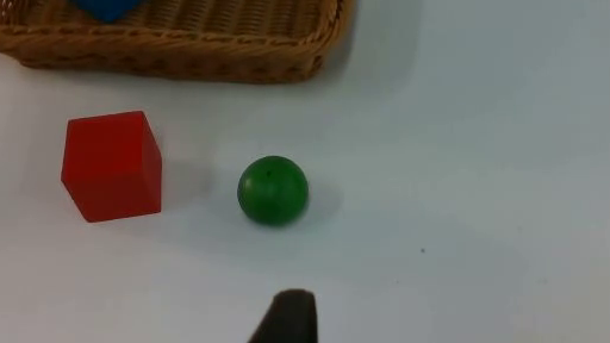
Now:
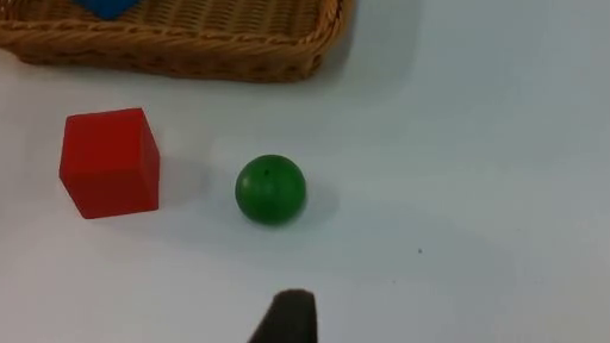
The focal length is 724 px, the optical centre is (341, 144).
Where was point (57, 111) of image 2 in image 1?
[59, 115]
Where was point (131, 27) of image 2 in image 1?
[132, 30]
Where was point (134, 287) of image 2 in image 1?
[137, 290]
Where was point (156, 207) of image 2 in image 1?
[159, 210]
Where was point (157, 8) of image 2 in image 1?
[158, 11]
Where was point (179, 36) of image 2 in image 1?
[179, 38]
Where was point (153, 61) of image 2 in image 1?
[153, 64]
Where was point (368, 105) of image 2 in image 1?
[369, 105]
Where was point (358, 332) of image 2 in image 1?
[361, 333]
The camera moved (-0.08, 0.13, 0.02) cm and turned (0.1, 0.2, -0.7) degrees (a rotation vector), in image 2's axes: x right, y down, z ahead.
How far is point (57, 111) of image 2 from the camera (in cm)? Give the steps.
Same point in image 1: (59, 115)
Lens distortion: small
Corrected for the turn = (59, 115) rotated by (-0.1, -0.2, 0.7) degrees = (56, 113)
Parallax in y = 113 − 111 = 2 px, too small to triangulate
Depth by eye ≈ 53.3 cm
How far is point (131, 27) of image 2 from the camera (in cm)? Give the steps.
Same point in image 1: (132, 30)
Lens distortion: small
Corrected for the turn = (132, 30) rotated by (-0.1, -0.2, 0.7) degrees = (131, 29)
Parallax in y = 29 − 27 = 2 px, too small to triangulate
Depth by eye ≈ 49.4 cm
